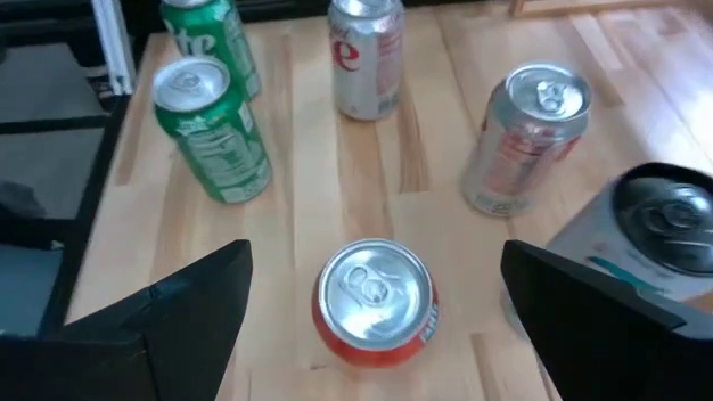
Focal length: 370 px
> Estimate how far from the lens the red can located at x=374, y=301 is. No need to be exact.
about 18 cm
> Check: the point at x=107, y=227 nearer than 22 cm to camera? True or false?
false
> Find the depth of the point at x=40, y=58. No need to be exact.
about 46 cm
> Now find how far the red can located at x=374, y=301 is from the point at x=40, y=58. No need to be exact.
about 55 cm
> Which one's further back, the point at x=21, y=235 or the point at x=335, y=278?
the point at x=21, y=235
